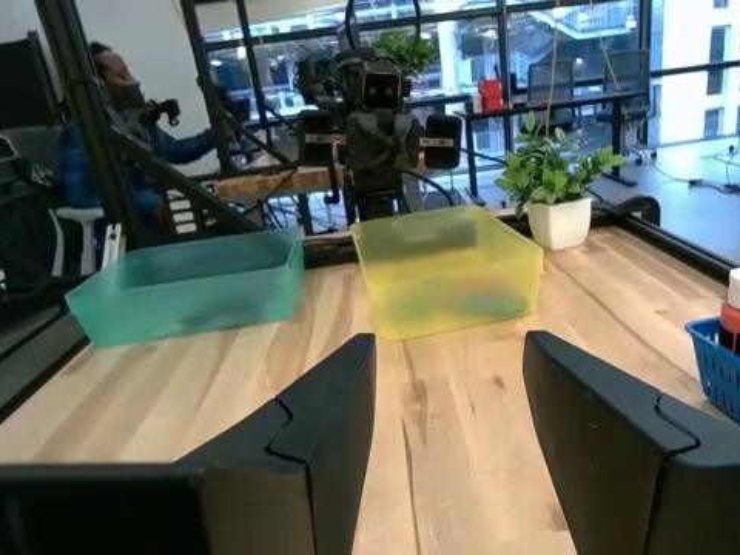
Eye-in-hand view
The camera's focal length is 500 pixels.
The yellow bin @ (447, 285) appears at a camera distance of 0.5 m.
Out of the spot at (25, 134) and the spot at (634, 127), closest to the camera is the spot at (25, 134).
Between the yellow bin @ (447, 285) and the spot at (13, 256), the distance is 0.7 m.
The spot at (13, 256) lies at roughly 0.8 m from the camera.
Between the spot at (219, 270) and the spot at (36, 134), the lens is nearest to the spot at (219, 270).
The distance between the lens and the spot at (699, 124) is 4.3 m.
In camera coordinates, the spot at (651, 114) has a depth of 4.4 m.
